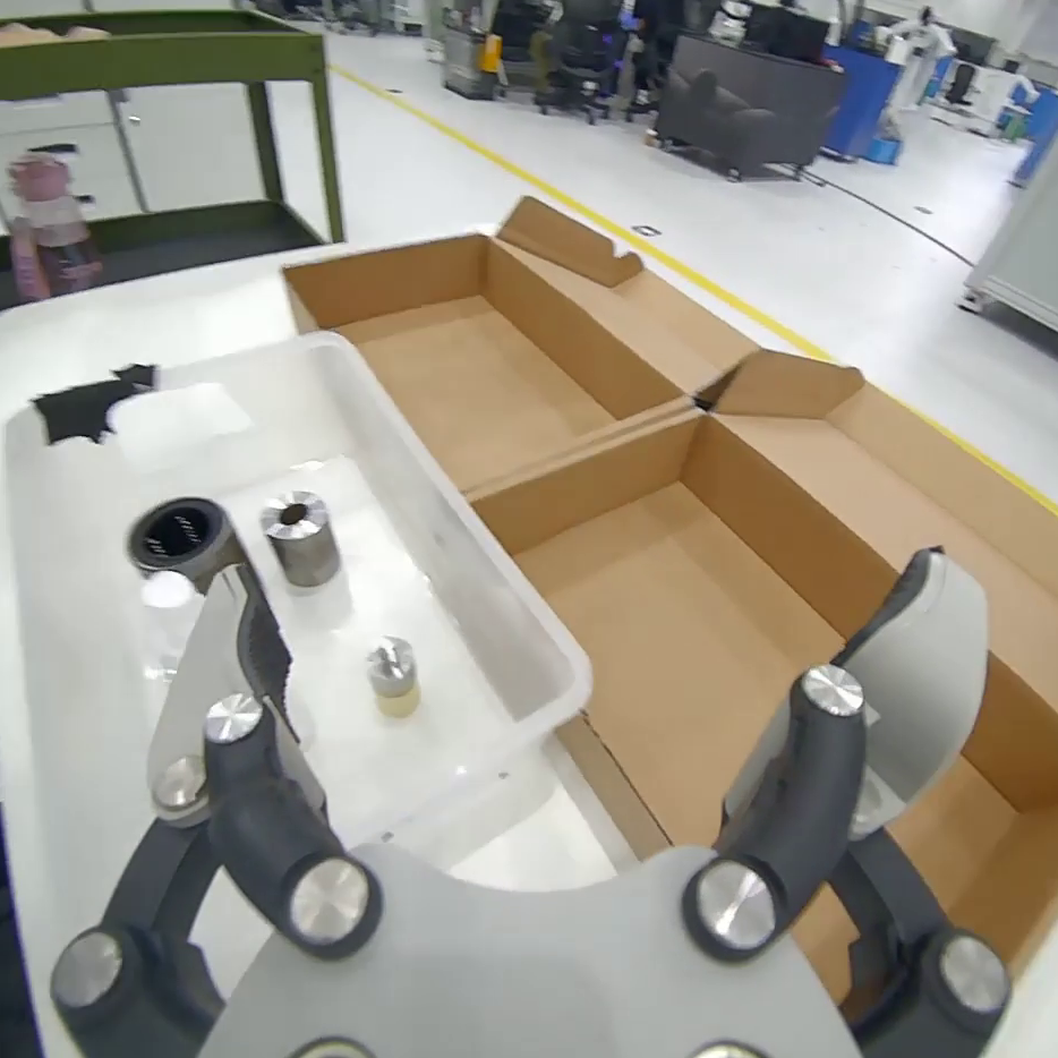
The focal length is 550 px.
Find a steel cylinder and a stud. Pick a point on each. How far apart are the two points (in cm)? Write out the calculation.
Steel cylinder: at (300, 537), depth ~ 31.8 cm
Stud: at (391, 676), depth ~ 27.7 cm
Gap in the image plane ~ 9.6 cm
Depth gap = 31.8 - 27.7 = 4.1 cm
Distance = sqrt(gap in the image plane**2 + depth gap**2) = sqrt(9.6**2 + 4.1**2) = 10.4 cm
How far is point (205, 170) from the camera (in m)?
1.657
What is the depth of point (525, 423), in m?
0.474
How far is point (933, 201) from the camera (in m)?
3.969
